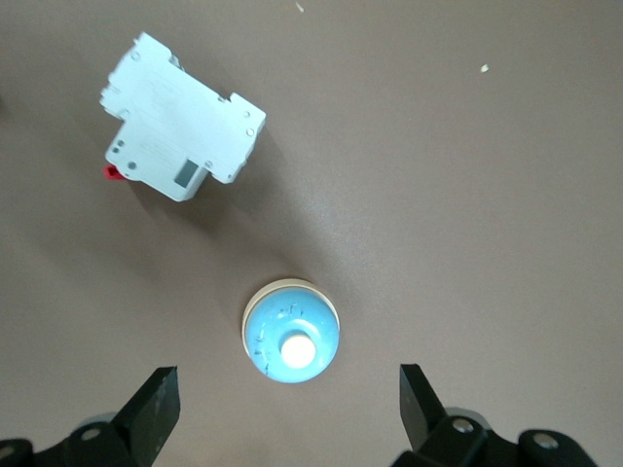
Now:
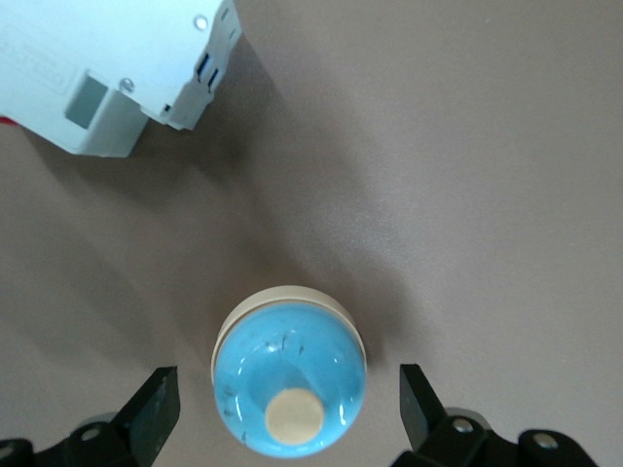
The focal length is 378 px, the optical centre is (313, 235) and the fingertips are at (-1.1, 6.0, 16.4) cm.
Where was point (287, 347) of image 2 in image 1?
[293, 311]
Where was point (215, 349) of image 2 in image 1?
[245, 316]
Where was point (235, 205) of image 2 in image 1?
[257, 227]
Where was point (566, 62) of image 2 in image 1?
[457, 143]
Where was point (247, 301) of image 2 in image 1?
[265, 287]
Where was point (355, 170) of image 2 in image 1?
[332, 206]
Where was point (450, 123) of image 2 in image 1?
[389, 178]
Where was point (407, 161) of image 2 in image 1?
[363, 201]
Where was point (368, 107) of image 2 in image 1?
[339, 169]
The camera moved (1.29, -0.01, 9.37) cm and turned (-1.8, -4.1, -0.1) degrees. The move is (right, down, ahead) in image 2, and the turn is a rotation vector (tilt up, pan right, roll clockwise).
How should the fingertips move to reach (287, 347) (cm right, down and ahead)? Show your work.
Match in image 1: (293, 311)
Lens distortion: small
With the camera's turn undone = (293, 311) rotated by (1.8, 4.1, 0.1) degrees = (320, 299)
Disparity in y = 299 - 347 = -48 px
Pixels from centre = 299 - 235 = 64 px
Depth = (focal length * move down - pixels from centre * move ahead) / disparity = (378 * (-0.01) - 64 * 9.37) / (-48) = (-3.78 - 599.68) / (-48) = -603.46 / (-48) = 12.6 cm
Right of the camera = (x - centre x) * depth / focal length = (287 - 313) * 12.6 / 378 = -0.9 cm
Down from the camera = (y - centre y) * depth / focal length = (347 - 235) * 12.6 / 378 = 3.7 cm
Offset = (right, down, depth) - fingertips = (-0.9, 3.7, 12.6) - (-1.1, 6.0, 16.4) = (0.2, -2.3, -3.8) cm
Between the fingers? no
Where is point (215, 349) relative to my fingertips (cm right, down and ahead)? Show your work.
Match in image 1: (245, 316)
Lens distortion: small
With the camera's turn undone = (245, 316) rotated by (1.8, 4.1, 0.1) degrees = (273, 303)
Disparity in x = 273 - 215 = 58 px
Pixels from centre = 273 - 313 = -40 px
Depth = (focal length * move right - pixels from centre * move ahead) / disparity = (378 * 1.29 - (-40) * 9.37) / 58 = (487.62 - (-374.8)) / 58 = 862.42 / 58 = 14.9 cm
Right of the camera = (x - centre x) * depth / focal length = (215 - 313) * 14.9 / 378 = -3.9 cm
Down from the camera = (y - centre y) * depth / focal length = (349 - 235) * 14.9 / 378 = 4.5 cm
Offset = (right, down, depth) - fingertips = (-3.9, 4.5, 14.9) - (-1.1, 6.0, 16.4) = (-2.8, -1.5, -1.5) cm
Between the fingers? maybe
